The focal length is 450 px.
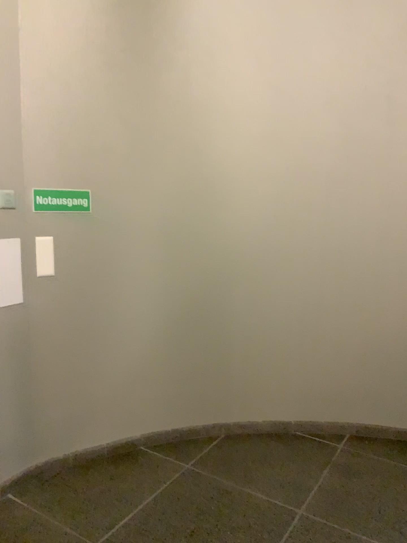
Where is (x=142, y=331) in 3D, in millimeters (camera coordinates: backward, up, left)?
(-2699, -391, 363)

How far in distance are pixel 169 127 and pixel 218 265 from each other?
87 cm

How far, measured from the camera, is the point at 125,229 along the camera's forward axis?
2564 millimetres

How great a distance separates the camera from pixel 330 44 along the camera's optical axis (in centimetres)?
266

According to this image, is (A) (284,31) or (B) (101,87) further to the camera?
(A) (284,31)

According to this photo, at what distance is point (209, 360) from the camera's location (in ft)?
9.44

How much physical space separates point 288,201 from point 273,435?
1.49 metres

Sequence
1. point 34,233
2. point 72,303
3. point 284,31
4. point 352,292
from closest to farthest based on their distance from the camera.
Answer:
point 34,233, point 72,303, point 284,31, point 352,292

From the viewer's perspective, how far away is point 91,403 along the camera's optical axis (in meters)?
2.61

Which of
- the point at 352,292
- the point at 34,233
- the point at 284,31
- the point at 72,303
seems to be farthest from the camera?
the point at 352,292

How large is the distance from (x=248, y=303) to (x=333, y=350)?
0.65 metres

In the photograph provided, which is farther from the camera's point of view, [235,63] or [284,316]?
[284,316]

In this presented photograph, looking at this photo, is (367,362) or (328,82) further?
(367,362)

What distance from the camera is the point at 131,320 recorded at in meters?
2.66

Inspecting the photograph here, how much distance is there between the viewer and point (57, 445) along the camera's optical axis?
2.53 meters

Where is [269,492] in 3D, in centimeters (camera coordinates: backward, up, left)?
(-236, -118, -35)

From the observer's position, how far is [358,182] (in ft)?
9.12

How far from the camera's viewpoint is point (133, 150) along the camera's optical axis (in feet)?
8.27

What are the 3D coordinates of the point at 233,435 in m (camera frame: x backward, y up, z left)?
(-2.90, -1.09, -0.20)

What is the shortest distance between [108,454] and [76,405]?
0.36 metres

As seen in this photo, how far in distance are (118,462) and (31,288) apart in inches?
43.7

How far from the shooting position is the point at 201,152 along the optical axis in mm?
2664

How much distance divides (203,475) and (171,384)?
57cm
